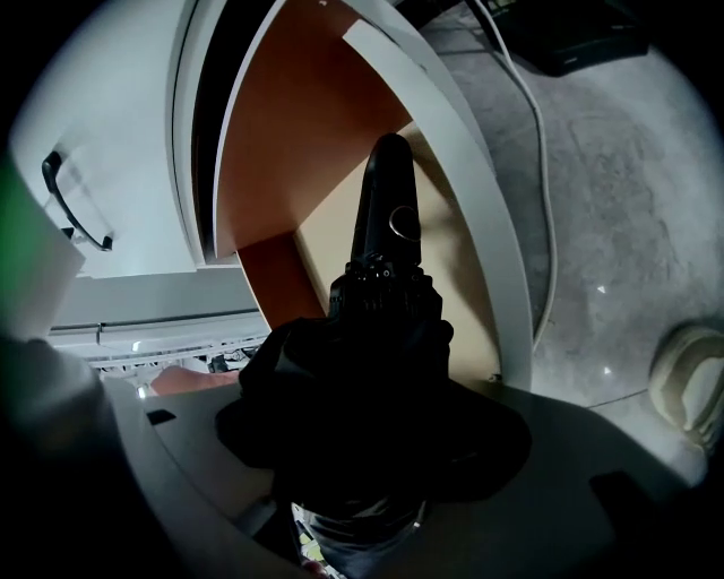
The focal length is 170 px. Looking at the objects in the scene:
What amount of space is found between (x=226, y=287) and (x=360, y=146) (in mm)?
581

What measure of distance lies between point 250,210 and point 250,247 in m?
0.10

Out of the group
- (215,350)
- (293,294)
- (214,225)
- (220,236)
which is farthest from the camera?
(215,350)

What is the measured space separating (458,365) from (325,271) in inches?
9.02

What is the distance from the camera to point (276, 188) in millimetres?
138

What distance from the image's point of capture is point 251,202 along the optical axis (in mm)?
138

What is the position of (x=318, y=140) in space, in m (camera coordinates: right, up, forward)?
(-0.035, 0.111, 0.102)

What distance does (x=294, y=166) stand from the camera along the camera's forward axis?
12.1cm

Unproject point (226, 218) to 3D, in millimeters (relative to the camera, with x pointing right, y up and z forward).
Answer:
(-139, 70, 137)

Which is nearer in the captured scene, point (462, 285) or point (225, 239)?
point (462, 285)

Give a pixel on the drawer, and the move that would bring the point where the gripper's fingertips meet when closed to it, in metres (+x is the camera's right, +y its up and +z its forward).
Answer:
[272, 191], offset (-0.082, 0.146, 0.033)

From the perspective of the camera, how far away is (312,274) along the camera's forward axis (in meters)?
0.29

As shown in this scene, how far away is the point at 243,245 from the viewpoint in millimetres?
222

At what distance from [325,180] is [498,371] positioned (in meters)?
0.28

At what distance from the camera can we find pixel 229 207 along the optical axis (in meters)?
0.12

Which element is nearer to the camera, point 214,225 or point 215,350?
point 214,225

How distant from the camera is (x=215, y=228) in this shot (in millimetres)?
142

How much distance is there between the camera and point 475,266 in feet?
0.45
